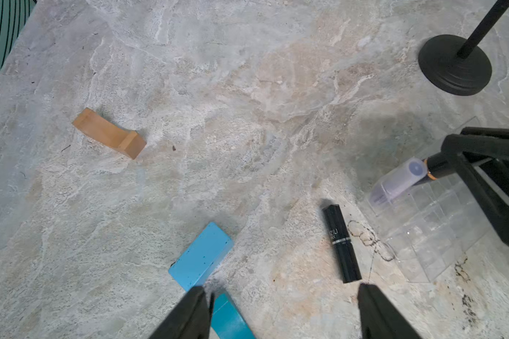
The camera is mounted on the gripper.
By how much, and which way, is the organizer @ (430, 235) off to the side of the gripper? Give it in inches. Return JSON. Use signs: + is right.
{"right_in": 6.7}
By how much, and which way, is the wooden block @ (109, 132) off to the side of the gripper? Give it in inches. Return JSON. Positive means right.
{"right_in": -8.5}
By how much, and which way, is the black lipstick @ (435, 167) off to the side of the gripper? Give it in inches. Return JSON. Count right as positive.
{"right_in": 5.4}
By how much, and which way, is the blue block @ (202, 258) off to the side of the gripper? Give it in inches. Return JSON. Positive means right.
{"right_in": -3.1}
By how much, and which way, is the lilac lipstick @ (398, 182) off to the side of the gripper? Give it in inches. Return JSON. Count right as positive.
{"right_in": 4.5}
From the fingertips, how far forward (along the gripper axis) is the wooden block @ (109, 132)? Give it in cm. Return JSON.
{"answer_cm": 22.1}
